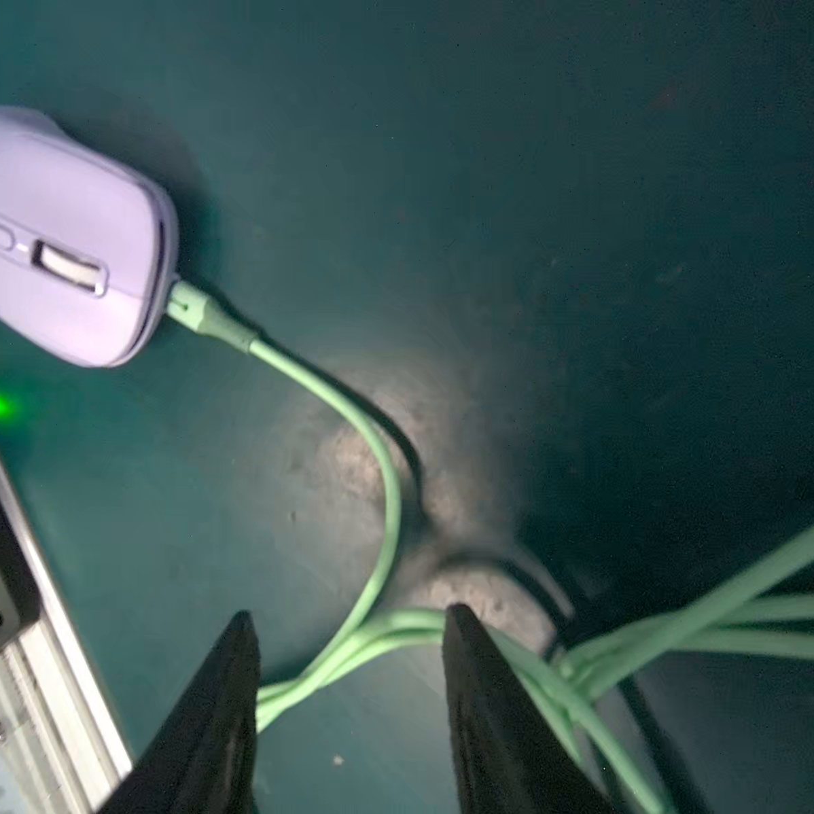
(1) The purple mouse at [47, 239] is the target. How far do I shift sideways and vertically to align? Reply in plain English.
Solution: It needs 0.08 m to the left and 0.06 m up.
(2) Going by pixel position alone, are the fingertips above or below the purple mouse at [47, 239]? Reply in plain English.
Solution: In the shot, the fingertips are below the purple mouse at [47, 239].
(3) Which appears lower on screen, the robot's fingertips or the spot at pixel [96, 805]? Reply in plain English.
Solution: In the image, the spot at pixel [96, 805] appears lower than the robot's fingertips.
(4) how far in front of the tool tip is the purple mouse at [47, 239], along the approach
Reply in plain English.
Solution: I'd say 0.07 m.
